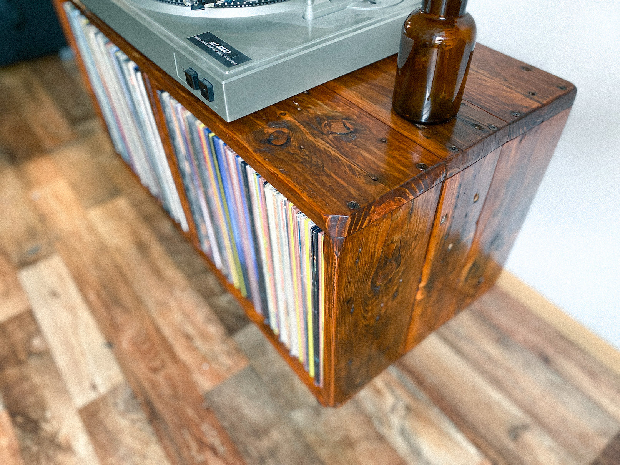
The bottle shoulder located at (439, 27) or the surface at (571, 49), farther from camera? The surface at (571, 49).
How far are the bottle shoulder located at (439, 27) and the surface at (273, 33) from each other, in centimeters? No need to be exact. 25 centimeters.
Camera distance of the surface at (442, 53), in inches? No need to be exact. 33 inches.
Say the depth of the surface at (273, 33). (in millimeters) 956 millimeters.
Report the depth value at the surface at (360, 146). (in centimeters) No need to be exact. 89 centimeters.
